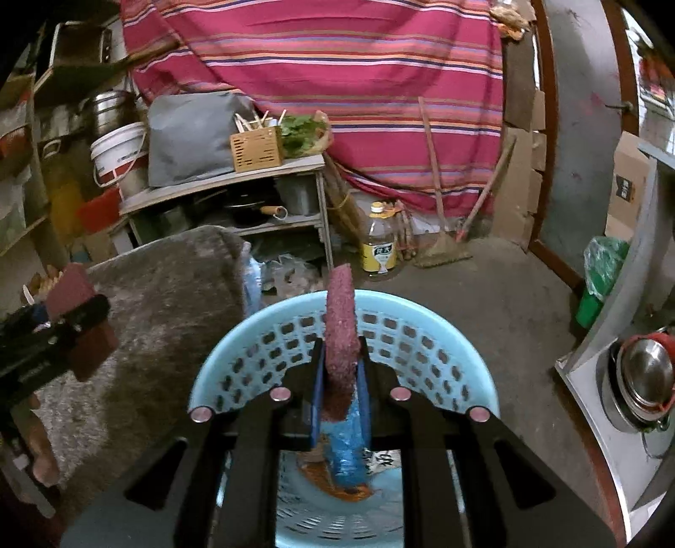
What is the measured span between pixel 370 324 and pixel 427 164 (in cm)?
110.3

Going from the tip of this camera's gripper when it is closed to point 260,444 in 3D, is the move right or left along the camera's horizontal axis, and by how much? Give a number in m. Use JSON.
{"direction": "left", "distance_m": 0.021}

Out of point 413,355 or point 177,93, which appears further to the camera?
point 177,93

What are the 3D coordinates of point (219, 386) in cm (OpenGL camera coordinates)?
(-10.8, -9.9, -20.2)

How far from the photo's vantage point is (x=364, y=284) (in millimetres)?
1113

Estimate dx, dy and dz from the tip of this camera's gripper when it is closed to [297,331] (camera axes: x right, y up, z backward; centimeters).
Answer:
(-4.7, -2.5, -15.4)

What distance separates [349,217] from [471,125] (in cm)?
80.1

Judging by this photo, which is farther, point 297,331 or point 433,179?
point 433,179

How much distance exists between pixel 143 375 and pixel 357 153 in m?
1.145

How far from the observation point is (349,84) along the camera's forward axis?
0.883 meters

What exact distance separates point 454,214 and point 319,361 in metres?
1.385

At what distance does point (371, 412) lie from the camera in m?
0.072

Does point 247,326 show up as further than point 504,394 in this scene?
No

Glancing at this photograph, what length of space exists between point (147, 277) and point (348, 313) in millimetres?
416

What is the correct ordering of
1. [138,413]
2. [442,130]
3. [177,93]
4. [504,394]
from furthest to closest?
[442,130] → [177,93] → [504,394] → [138,413]

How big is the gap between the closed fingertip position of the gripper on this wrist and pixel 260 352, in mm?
158

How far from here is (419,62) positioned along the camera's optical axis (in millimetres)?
836

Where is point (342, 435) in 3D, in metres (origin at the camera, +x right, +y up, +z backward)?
(0.005, -0.208, -0.295)

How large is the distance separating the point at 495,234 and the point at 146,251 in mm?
1674

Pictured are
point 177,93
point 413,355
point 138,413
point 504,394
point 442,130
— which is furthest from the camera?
point 442,130

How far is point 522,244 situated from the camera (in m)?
1.258

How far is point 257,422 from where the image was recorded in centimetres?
6.2

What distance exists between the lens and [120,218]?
0.710 meters

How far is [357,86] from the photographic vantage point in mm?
893

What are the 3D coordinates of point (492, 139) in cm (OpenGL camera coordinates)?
(81.5, 73.2, -106.2)

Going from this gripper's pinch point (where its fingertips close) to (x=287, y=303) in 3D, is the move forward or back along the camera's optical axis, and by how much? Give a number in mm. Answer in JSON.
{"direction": "forward", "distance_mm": 139}

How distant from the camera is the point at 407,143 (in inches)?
42.14
